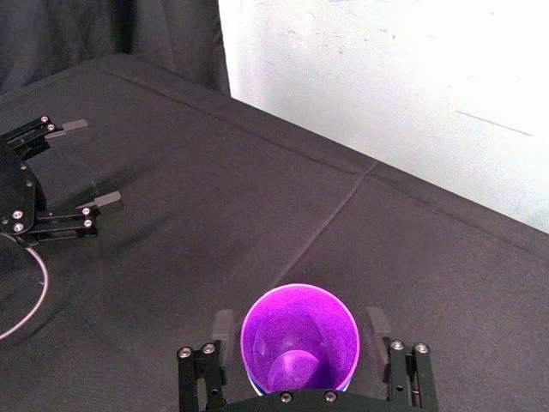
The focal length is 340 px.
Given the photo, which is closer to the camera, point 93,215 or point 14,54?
point 93,215

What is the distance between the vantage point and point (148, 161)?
1.476 feet

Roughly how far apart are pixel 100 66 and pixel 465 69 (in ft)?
2.150

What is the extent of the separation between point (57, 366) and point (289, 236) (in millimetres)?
236

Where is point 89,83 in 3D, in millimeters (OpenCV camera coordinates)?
(-336, -228, 598)

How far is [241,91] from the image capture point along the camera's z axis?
94.6 centimetres

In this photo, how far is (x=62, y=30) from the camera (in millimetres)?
593

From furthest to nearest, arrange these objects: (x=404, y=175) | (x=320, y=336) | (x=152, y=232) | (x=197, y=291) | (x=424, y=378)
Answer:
1. (x=404, y=175)
2. (x=152, y=232)
3. (x=197, y=291)
4. (x=320, y=336)
5. (x=424, y=378)

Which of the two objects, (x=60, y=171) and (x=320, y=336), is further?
(x=60, y=171)

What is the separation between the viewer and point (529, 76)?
495mm

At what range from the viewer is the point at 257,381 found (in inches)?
7.47

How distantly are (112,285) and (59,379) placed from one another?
0.087 m

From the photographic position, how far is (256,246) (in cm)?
35.3

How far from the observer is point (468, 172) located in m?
0.647

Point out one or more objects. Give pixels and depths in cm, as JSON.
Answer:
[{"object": "purple cup", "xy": [299, 339], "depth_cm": 25.5}]

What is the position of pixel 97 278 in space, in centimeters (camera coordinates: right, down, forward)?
(-17.9, 6.6, 33.2)

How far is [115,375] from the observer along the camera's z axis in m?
0.271

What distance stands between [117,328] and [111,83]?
0.472 metres
